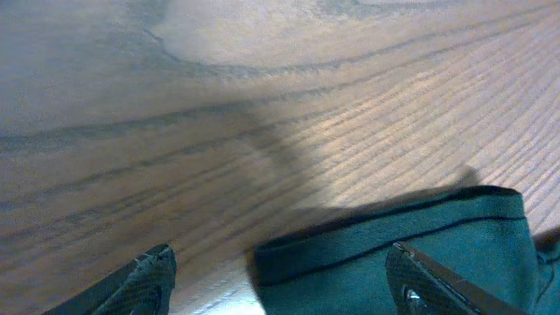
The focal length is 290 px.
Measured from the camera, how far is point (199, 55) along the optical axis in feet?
0.40

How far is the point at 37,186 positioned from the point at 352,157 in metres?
0.13

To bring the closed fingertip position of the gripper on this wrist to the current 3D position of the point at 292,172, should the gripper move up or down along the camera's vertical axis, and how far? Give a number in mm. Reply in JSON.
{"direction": "up", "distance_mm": 27}

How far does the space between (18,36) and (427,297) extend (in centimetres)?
15.2

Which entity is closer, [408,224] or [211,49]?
[211,49]

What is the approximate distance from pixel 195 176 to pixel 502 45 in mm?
237

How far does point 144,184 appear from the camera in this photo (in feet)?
0.35

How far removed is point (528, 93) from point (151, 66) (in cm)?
25.7

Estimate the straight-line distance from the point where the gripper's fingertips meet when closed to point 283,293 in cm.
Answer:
3.2

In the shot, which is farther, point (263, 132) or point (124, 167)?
point (263, 132)

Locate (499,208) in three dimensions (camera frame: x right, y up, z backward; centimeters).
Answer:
(13.0, -3.0, -16.9)

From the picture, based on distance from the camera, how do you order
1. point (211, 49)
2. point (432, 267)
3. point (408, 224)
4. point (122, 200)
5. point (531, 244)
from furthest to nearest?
point (531, 244)
point (408, 224)
point (211, 49)
point (122, 200)
point (432, 267)

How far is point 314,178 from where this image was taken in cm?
13.3

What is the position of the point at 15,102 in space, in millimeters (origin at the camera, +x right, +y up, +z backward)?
(-90, 19, -95)

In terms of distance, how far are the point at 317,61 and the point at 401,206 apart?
87mm

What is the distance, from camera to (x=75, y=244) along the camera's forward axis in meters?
0.10

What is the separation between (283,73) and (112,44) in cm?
7.2

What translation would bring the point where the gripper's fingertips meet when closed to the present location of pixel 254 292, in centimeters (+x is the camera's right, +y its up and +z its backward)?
(-1.0, -2.1, -2.0)

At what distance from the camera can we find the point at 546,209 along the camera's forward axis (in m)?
0.20

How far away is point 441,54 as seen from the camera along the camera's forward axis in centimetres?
18.0

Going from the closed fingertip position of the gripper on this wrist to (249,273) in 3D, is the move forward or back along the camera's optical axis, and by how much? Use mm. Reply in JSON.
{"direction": "forward", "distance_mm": 20}

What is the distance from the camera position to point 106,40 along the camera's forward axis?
0.355 feet

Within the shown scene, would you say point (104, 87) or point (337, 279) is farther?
point (337, 279)

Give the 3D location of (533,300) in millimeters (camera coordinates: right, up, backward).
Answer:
(152, -86, -170)

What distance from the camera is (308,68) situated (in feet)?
0.46

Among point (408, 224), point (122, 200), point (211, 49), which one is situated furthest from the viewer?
point (408, 224)

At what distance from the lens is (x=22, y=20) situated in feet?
0.33
